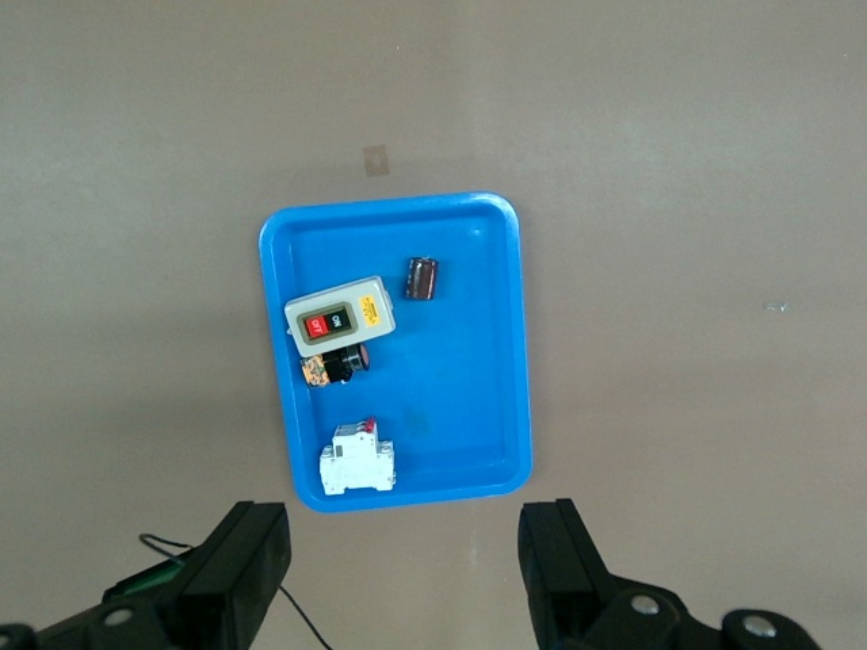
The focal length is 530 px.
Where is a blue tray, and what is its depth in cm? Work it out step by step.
Pixel: (443, 389)
Endpoints: (386, 201), (411, 503)
Size in pixels = √((411 − 386)² + (503 − 201)²) = 303 px
Real size ≈ 32.8 cm
Distance from the camera = focal length × real size / size in pixels = 530 × 32.8 / 303 = 57.4 cm
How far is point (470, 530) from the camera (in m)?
0.628
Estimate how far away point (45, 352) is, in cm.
56.2
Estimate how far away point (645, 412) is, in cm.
61.3
